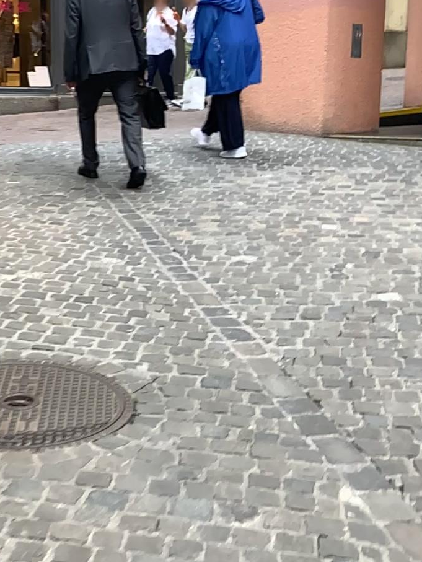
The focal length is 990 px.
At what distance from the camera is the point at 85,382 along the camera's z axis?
343 centimetres

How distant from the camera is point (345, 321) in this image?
4.20m

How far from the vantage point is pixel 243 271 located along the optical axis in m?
4.87

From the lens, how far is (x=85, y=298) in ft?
14.2

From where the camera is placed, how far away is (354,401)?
11.2 feet

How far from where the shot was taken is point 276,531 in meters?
2.55

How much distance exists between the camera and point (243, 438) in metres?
3.09

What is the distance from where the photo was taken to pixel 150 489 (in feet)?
8.91
